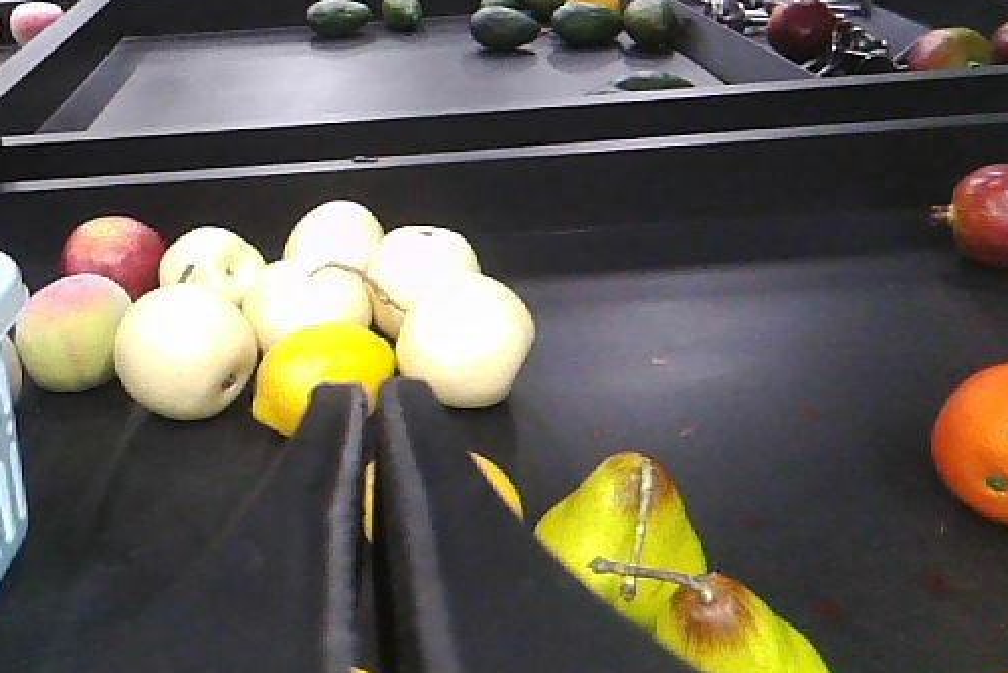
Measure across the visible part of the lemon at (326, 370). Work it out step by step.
Actual size ~ 8.5 cm
Edge pixels: (255, 396), (390, 348)
Size in the image = sqrt((390 - 255)**2 + (396 - 348)**2) = 143 px
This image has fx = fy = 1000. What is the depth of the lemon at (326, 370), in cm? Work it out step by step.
Depth = focal length * actual size / size in the image = 1000 * 8.5 / 143 = 59.4 cm
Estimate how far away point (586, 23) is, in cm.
135.0
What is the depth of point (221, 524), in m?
0.534
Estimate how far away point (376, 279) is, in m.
0.665
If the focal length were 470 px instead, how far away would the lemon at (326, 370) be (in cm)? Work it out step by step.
Depth = focal length * actual size / size in the image = 470 * 8.5 / 143 = 27.9 cm
